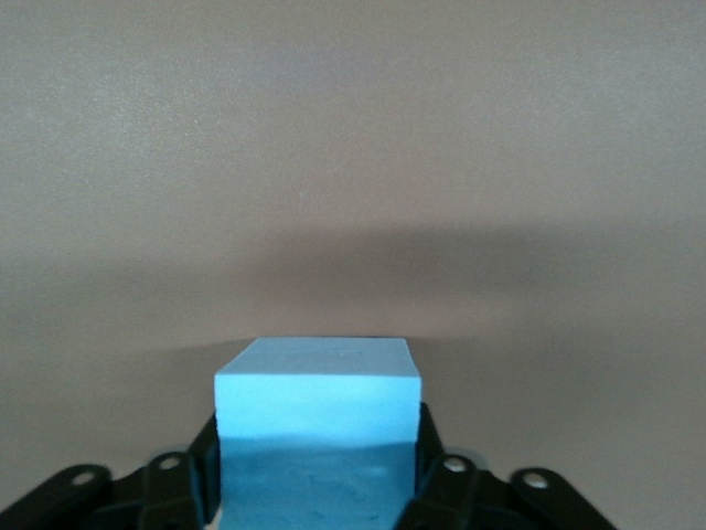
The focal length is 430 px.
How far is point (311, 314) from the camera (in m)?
0.180
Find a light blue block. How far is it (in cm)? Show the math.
Location: (317, 413)
Opposite edges: (218, 433), (416, 433)
Apparent span = 416 − 218 = 198 px
Actual span ≈ 6.0 cm
Depth = focal length × actual span / apparent span = 430 × 6.0 / 198 = 13.0 cm
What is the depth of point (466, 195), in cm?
17.6
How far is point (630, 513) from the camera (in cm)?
21.0
